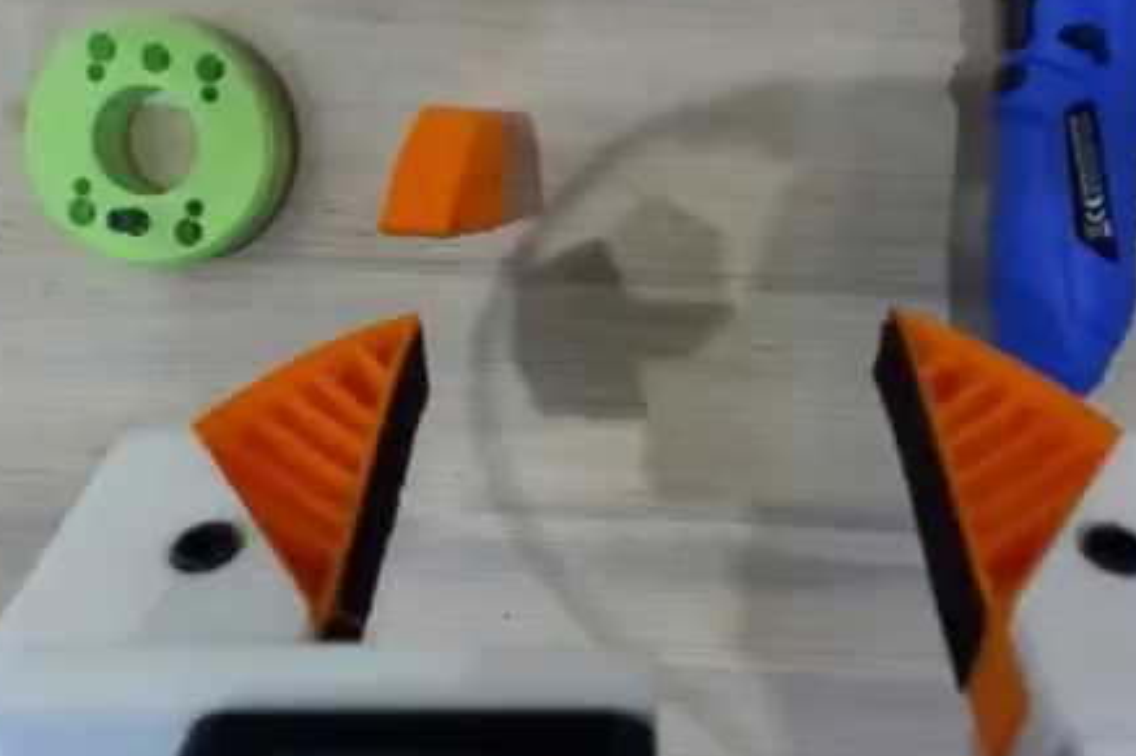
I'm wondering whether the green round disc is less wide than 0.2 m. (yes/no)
Yes.
